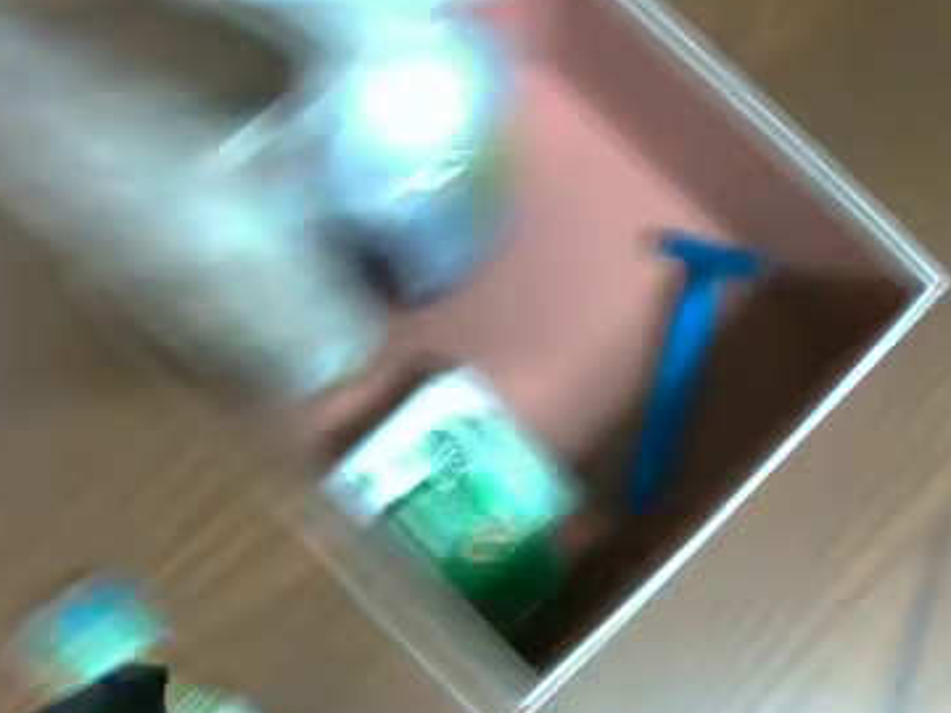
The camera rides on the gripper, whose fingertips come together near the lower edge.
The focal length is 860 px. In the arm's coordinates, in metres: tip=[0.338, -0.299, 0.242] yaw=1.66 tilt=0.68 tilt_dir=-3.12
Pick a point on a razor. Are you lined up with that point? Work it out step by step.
Razor: at (688, 357)
Where the gripper would land if lowered straight down: (522, 626)
Gap right in the image: about 0.067 m
Gap up in the image: about 0.108 m
Image right, in the arm's axes = (cos(yaw), sin(yaw)) = (cos(1.66), sin(1.66)) = (-0.089, 0.996)
Image up, in the arm's axes = (-sin(yaw), cos(yaw)) = (-0.996, -0.089)
Move = gap right * image right + gap up * image up = 0.067 * (-0.089, 0.996) + 0.108 * (-0.996, -0.089) = (-0.114, 0.057) m
Target = tip + move = (0.338, -0.299) + (-0.114, 0.057) = (0.224, -0.242) m
Length of the move = sqrt((-0.114)^2 + 0.057^2) = 0.127 m
Lined up (within 0.02 m)? 0.127 >= 0.02, so no
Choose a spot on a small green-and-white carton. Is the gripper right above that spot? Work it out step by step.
Small green-and-white carton: at (466, 495)
Where the gripper would land if lowered straight down: (522, 626)
Gap right in the image: about -0.022 m
Gap up in the image: about 0.047 m
Image right, in the arm's axes = (cos(yaw), sin(yaw)) = (cos(1.66), sin(1.66)) = (-0.089, 0.996)
Image up, in the arm's axes = (-sin(yaw), cos(yaw)) = (-0.996, -0.089)
Move = gap right * image right + gap up * image up = -0.022 * (-0.089, 0.996) + 0.047 * (-0.996, -0.089) = (-0.045, -0.026) m
Target = tip + move = (0.338, -0.299) + (-0.045, -0.026) = (0.293, -0.325) m
Length of the move = sqrt((-0.045)^2 + (-0.026)^2) = 0.052 m
Lined up (within 0.02 m)? 0.052 >= 0.02, so no
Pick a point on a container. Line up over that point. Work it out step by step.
Container: at (772, 125)
Where the gripper would land if lowered straight down: (522, 626)
Gap right in the image: about 0.079 m
Gap up in the image: about 0.165 m
Image right, in the arm's axes = (cos(yaw), sin(yaw)) = (cos(1.66), sin(1.66)) = (-0.089, 0.996)
Image up, in the arm's axes = (-sin(yaw), cos(yaw)) = (-0.996, -0.089)
Move = gap right * image right + gap up * image up = 0.079 * (-0.089, 0.996) + 0.165 * (-0.996, -0.089) = (-0.171, 0.064) m
Target = tip + move = (0.338, -0.299) + (-0.171, 0.064) = (0.167, -0.235) m
Length of the move = sqrt((-0.171)^2 + 0.064^2) = 0.183 m
Already lined up (within 0.02 m)? 0.183 >= 0.02, so no
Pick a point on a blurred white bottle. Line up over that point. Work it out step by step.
Blurred white bottle: at (384, 149)
Where the gripper would land if lowered straight down: (522, 626)
Gap right in the image: about -0.044 m
Gap up in the image: about 0.137 m
Image right, in the arm's axes = (cos(yaw), sin(yaw)) = (cos(1.66), sin(1.66)) = (-0.089, 0.996)
Image up, in the arm's axes = (-sin(yaw), cos(yaw)) = (-0.996, -0.089)
Move = gap right * image right + gap up * image up = -0.044 * (-0.089, 0.996) + 0.137 * (-0.996, -0.089) = (-0.133, -0.056) m
Target = tip + move = (0.338, -0.299) + (-0.133, -0.056) = (0.205, -0.355) m
Length of the move = sqrt((-0.133)^2 + (-0.056)^2) = 0.144 m
Already lined up (within 0.02 m)? 0.144 >= 0.02, so no
